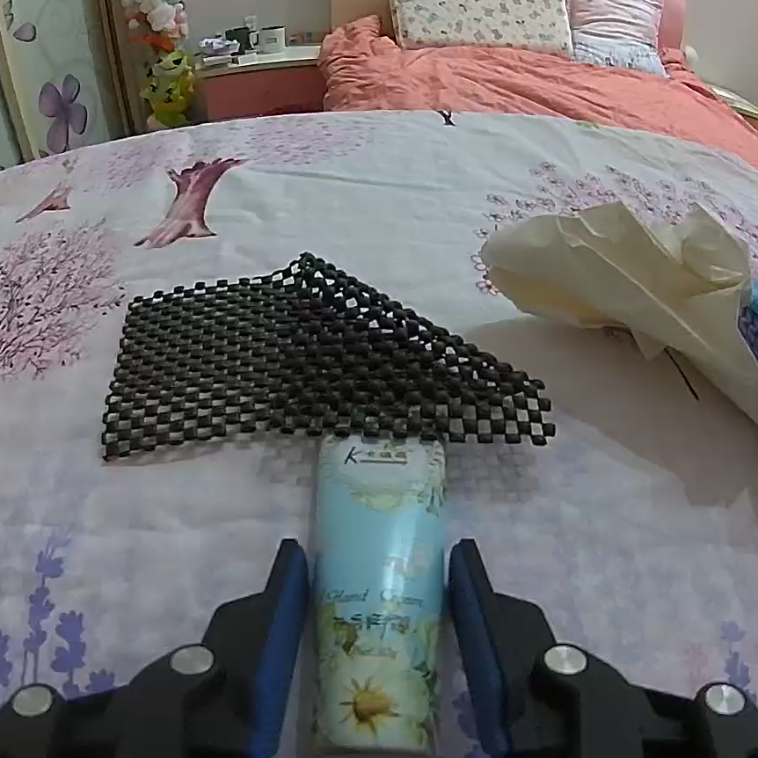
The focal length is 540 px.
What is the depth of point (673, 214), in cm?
25.2
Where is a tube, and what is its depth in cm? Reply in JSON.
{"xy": [381, 599], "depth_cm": 10.7}
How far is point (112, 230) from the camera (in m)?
0.229
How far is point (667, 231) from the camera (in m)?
0.146
